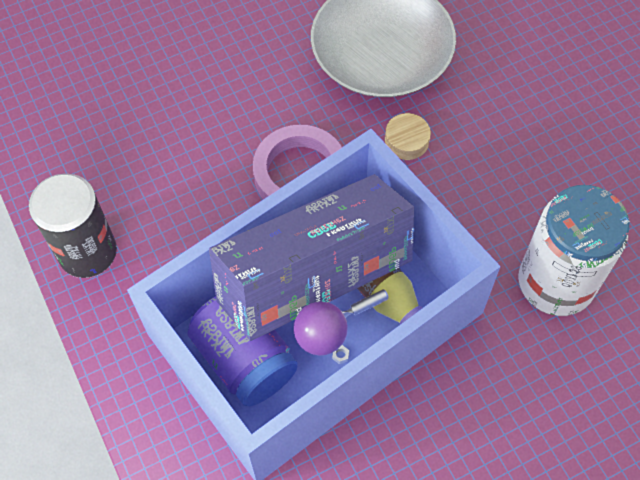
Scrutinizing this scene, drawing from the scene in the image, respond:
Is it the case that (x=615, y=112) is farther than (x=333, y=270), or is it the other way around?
(x=615, y=112)

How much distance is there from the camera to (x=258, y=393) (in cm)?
96.3

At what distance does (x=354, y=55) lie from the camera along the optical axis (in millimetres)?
1196

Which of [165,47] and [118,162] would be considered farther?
[165,47]

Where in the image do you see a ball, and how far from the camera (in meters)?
[320, 328], 0.911 meters

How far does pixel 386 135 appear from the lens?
3.692 ft

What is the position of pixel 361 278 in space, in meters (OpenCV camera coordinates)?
(0.042, 0.039, 0.973)

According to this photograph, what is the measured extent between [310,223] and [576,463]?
36.0cm

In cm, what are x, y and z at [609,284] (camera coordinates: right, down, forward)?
(31.7, 4.9, 106.1)

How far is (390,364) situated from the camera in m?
0.951

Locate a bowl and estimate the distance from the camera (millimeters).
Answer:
(383,44), 1203 millimeters

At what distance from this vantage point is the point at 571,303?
100.9 centimetres

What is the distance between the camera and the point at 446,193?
111.3 cm

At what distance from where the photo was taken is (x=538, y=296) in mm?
1021

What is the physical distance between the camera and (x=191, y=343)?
3.381ft

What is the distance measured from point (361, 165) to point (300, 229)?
0.135 m

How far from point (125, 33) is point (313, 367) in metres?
0.502

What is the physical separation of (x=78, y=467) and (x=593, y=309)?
1138 millimetres

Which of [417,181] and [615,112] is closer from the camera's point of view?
[417,181]
